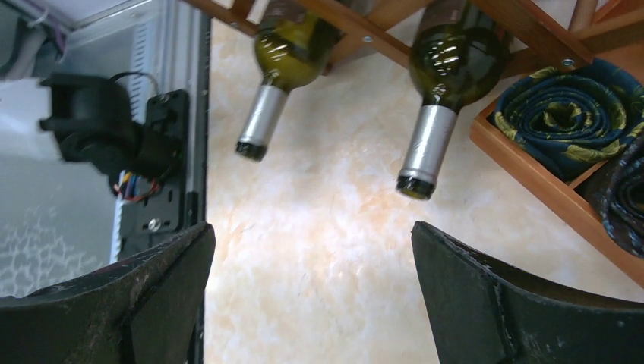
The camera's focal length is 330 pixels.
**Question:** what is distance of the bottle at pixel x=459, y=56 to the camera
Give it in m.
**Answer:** 0.238 meters

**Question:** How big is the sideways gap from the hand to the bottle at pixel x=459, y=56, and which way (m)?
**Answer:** 0.105 meters right

